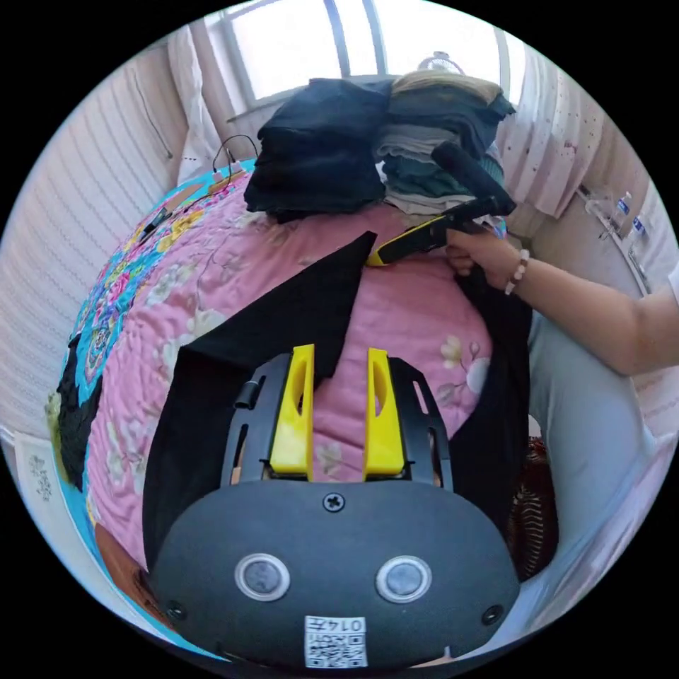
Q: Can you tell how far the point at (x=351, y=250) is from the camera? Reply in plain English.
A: Along the camera's viewing axis, the point at (x=351, y=250) is 32.3 cm out.
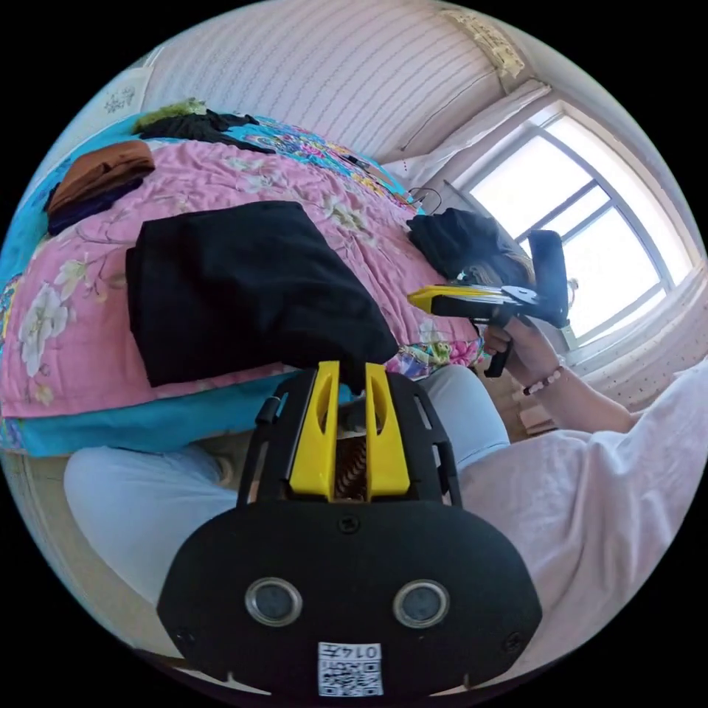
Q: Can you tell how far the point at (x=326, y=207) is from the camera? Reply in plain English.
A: Along the camera's viewing axis, the point at (x=326, y=207) is 55.1 cm out.
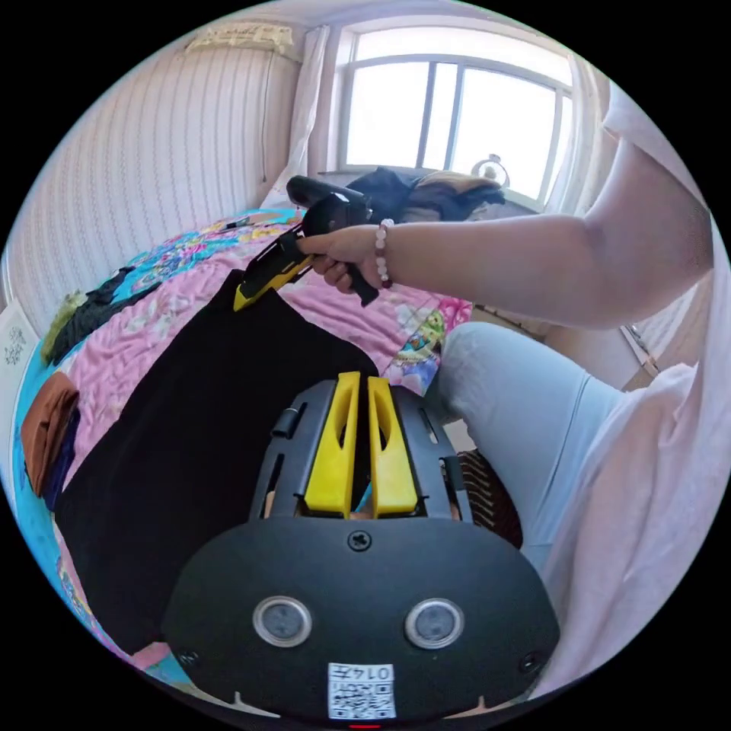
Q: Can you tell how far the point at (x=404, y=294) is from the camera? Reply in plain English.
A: Along the camera's viewing axis, the point at (x=404, y=294) is 53.3 cm out.
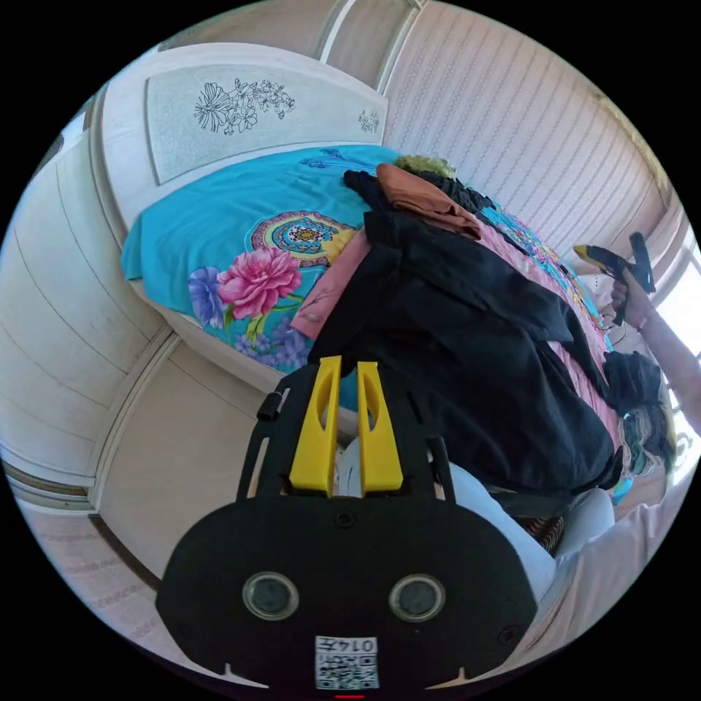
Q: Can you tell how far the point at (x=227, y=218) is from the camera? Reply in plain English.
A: Along the camera's viewing axis, the point at (x=227, y=218) is 33.9 cm out.
